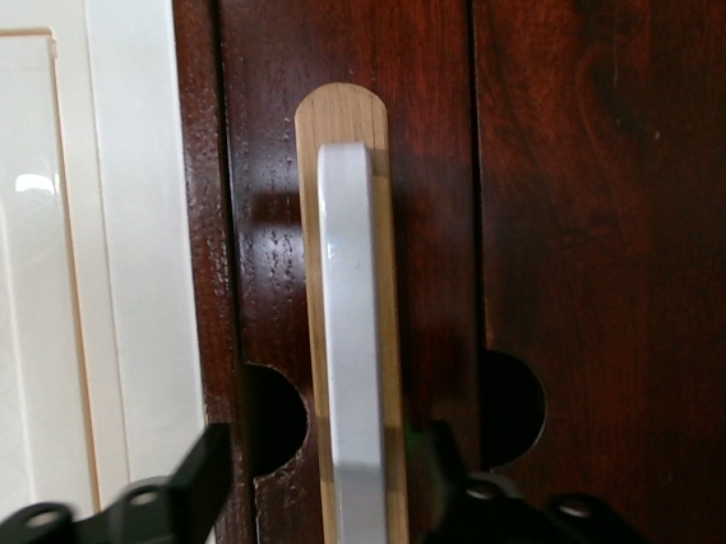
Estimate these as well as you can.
<question>Which side should I shove the reddish-brown drawer near [585, 201] from, right or left, so it slides out of the frame across the more distant side edge? Format: JSON</question>
<answer>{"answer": "right"}</answer>
<question>Is the reddish-brown drawer near [585, 201] closer to the image's right edge than to its left edge? Format: JSON</question>
<answer>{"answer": "yes"}</answer>
